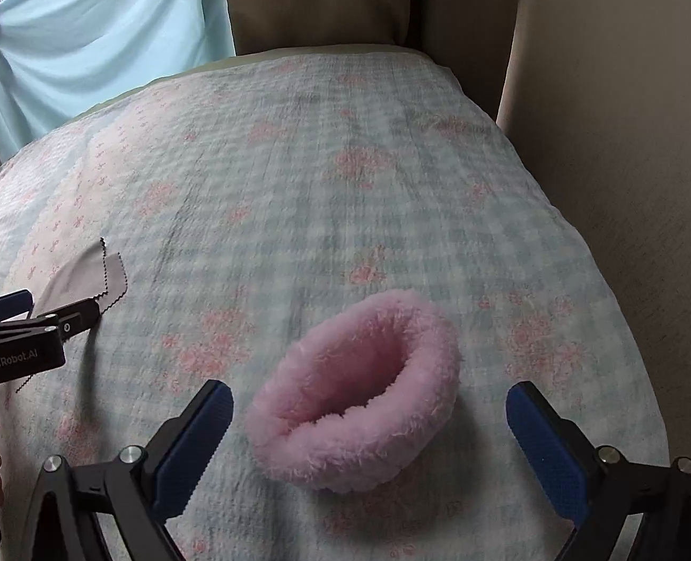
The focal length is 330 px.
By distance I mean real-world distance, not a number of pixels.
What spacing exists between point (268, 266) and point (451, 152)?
156 millimetres

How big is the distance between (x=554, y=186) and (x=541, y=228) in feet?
1.041

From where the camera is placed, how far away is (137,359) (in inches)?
5.67

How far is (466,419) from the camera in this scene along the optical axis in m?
0.113

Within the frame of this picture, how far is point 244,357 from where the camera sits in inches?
5.53

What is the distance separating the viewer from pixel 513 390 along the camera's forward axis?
97mm

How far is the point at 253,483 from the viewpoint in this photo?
106 millimetres

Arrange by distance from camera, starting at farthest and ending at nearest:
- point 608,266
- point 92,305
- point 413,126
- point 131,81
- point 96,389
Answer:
point 131,81
point 608,266
point 413,126
point 92,305
point 96,389

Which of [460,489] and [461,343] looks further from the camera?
[461,343]

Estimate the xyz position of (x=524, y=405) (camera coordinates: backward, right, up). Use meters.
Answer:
(-0.088, 0.057, -0.040)

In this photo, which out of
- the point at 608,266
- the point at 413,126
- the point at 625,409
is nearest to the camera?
the point at 625,409

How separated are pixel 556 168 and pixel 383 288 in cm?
39.9

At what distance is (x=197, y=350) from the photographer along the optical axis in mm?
145

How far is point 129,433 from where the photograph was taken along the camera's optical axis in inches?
4.72

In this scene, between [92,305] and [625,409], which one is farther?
[92,305]

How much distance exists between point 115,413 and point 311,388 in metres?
0.123

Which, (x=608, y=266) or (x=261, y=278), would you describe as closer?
(x=261, y=278)

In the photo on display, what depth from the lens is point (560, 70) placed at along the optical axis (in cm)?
31.2

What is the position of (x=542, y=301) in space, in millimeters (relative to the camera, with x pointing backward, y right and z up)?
(-135, 94, -10)

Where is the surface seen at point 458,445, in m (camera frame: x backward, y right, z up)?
(-0.107, 0.043, -0.063)

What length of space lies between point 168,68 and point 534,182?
3.155ft

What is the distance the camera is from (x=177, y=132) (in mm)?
296

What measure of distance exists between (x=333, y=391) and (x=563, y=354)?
0.104 metres
